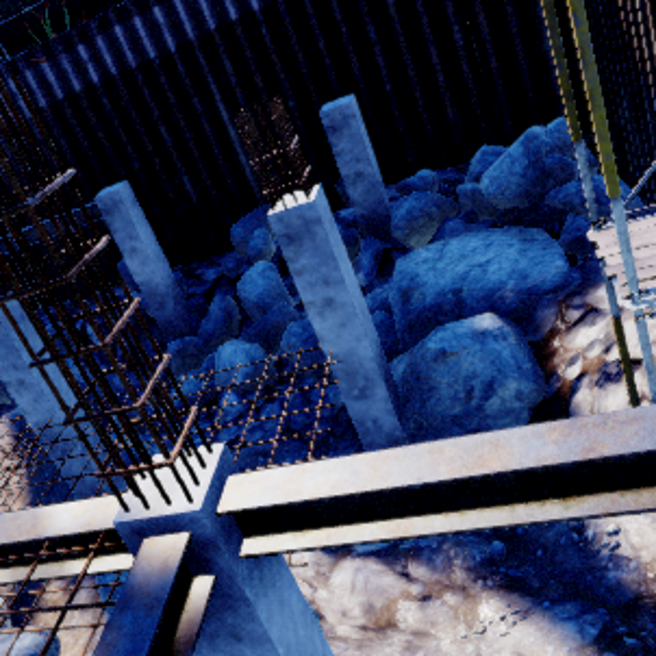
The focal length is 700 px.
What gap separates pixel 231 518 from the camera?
424 cm

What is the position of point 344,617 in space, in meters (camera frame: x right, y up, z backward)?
(0.12, -3.16, -7.77)

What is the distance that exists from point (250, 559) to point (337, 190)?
1223cm

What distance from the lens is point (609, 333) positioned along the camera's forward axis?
8941mm

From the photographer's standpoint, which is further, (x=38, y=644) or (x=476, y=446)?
(x=38, y=644)

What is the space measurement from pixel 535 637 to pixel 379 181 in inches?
334

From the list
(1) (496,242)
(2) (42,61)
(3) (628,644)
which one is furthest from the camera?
(2) (42,61)

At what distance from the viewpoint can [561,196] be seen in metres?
11.1

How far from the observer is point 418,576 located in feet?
26.8

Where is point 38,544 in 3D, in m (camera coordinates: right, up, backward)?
(-2.05, -1.52, -4.66)

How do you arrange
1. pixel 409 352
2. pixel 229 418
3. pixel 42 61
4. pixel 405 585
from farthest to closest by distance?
pixel 42 61 > pixel 229 418 > pixel 409 352 > pixel 405 585

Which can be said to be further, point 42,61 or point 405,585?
point 42,61

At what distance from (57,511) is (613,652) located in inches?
199

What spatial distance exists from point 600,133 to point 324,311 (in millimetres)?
4241

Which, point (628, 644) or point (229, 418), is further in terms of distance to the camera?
point (229, 418)

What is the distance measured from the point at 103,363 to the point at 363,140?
837cm

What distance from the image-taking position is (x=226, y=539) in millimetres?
4119

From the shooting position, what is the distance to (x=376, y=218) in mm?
13522

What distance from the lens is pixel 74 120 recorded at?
1555 cm

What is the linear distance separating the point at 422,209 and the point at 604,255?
5904 mm

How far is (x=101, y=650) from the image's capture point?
341cm

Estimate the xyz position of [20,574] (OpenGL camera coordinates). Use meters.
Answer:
(-2.21, -1.77, -4.72)

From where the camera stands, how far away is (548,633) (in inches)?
278
